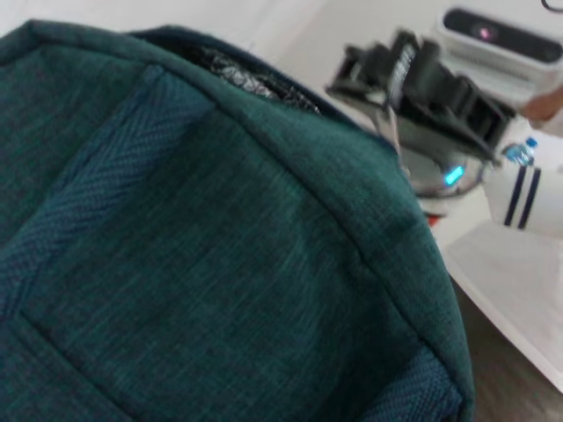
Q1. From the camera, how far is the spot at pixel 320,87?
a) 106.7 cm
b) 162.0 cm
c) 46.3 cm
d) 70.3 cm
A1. b

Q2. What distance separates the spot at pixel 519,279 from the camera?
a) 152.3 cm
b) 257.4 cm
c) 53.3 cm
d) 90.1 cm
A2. d

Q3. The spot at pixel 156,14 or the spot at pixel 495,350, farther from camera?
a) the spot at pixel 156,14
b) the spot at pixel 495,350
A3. b

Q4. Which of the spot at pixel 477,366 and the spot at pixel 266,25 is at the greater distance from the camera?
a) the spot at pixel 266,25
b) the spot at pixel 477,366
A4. a

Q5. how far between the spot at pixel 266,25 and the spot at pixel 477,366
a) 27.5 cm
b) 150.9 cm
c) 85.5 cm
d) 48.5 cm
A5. c

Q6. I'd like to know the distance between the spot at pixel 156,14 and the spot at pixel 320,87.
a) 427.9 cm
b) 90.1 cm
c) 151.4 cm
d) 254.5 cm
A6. b

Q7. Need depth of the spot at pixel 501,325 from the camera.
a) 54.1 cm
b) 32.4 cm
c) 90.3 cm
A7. c

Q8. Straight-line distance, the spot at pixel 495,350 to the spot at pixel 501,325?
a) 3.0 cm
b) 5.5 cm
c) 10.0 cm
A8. b

